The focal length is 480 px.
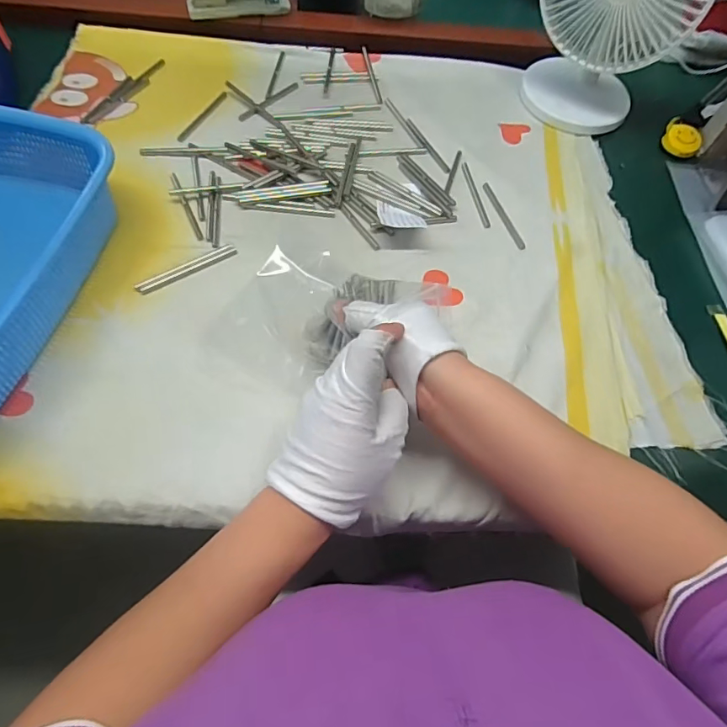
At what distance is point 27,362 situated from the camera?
0.374m

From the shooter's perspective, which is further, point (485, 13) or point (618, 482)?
point (485, 13)

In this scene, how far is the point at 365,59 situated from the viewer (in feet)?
1.954

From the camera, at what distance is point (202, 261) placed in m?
0.444

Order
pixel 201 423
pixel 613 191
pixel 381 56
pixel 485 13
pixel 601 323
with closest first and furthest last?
pixel 201 423 < pixel 601 323 < pixel 613 191 < pixel 381 56 < pixel 485 13

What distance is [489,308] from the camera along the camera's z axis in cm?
44.5

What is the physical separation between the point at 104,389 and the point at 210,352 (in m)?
0.084

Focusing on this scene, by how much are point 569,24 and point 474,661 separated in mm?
604

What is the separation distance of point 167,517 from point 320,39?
59.2cm

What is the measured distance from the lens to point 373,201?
1.618ft

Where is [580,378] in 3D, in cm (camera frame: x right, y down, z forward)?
(19.0, 1.3, 41.8)

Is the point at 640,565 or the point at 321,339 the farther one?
the point at 321,339

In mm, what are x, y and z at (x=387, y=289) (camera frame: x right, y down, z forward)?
(19, -60, 387)

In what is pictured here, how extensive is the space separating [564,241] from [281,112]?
0.346 meters

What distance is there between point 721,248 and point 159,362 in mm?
558

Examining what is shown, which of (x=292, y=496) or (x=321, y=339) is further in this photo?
(x=321, y=339)

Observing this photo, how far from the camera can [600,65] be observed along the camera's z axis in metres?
0.517

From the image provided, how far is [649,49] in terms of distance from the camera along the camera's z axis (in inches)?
18.91

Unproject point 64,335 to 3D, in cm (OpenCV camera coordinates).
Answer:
(-24.6, -2.3, 39.5)

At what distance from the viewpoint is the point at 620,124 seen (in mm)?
579

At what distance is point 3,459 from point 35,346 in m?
0.088

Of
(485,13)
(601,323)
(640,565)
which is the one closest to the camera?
(640,565)

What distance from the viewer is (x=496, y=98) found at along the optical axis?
22.78 inches
